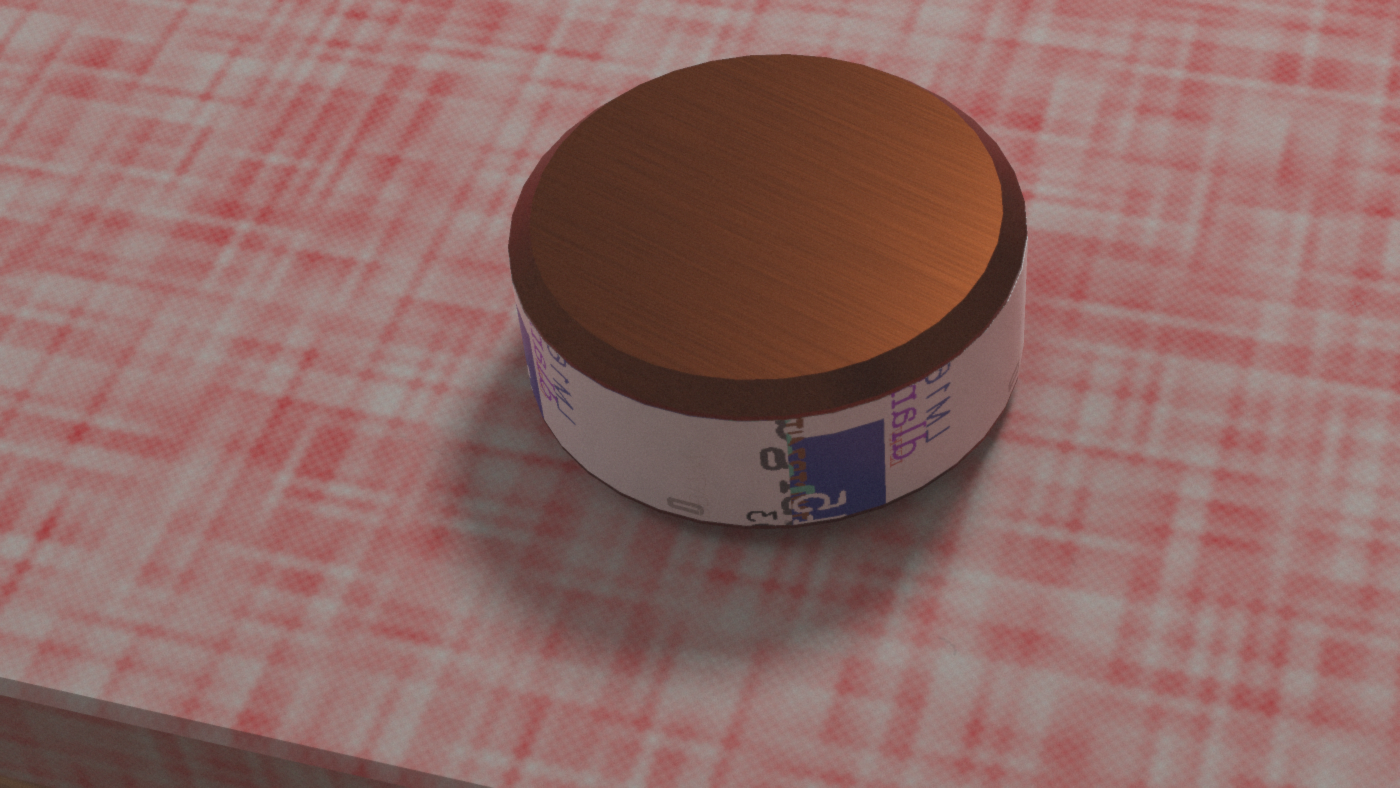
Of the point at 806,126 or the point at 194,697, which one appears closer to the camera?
the point at 194,697

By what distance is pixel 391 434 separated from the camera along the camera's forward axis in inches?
16.16

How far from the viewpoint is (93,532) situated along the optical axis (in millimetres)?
400

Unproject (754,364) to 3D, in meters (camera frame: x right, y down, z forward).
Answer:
(0.008, -0.005, 0.367)

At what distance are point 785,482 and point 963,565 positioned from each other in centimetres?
3.2

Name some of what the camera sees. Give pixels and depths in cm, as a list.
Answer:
- can (771, 290): 37.8 cm

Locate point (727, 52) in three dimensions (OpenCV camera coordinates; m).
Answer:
(0.005, -0.067, 0.473)

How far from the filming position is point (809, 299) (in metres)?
0.376

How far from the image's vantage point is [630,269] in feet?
1.257

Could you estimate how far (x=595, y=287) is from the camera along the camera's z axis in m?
0.381

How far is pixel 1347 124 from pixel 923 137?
0.313ft

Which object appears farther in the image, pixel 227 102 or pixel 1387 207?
pixel 227 102

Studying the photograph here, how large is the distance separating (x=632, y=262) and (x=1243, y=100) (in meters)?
0.136

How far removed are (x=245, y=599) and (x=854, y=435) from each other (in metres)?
0.102

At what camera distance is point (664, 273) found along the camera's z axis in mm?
382

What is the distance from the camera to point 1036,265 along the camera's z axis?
0.427 metres

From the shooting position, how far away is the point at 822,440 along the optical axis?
370mm

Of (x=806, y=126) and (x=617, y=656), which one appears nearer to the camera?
(x=617, y=656)
